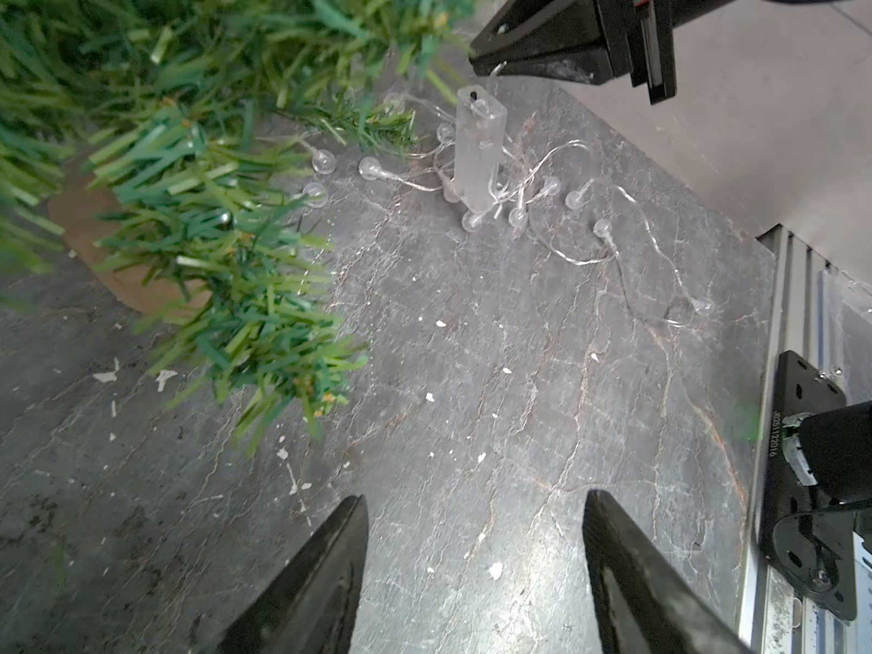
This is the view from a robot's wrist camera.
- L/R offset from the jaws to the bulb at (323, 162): Left: 123 mm.
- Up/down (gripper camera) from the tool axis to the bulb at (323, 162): Up.
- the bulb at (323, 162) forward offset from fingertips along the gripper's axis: 251 mm.
